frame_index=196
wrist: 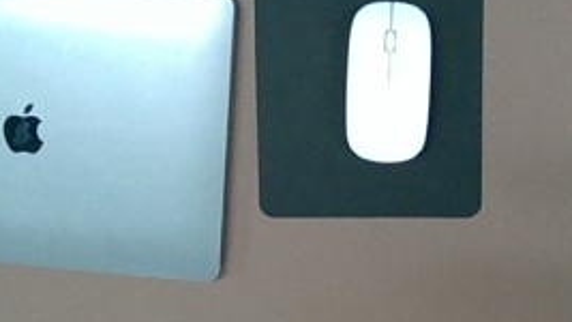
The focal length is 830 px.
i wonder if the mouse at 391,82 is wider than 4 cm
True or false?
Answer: true
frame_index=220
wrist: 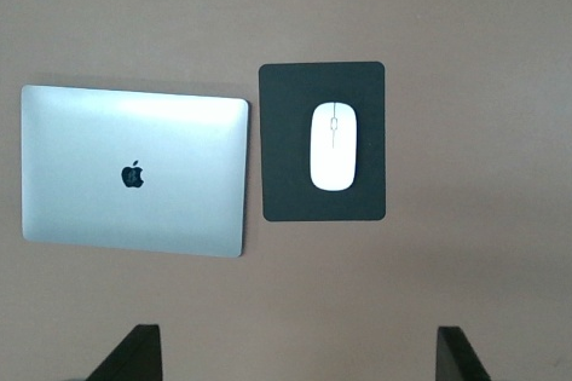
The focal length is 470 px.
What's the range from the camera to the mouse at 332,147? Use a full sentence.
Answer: In camera coordinates, the mouse at 332,147 has a depth of 60.5 cm.
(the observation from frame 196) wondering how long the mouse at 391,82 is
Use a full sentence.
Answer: Physically, the mouse at 391,82 is about 11.3 cm in length.
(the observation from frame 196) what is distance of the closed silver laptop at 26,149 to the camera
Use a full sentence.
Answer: The closed silver laptop at 26,149 sits 61.1 cm from the camera.
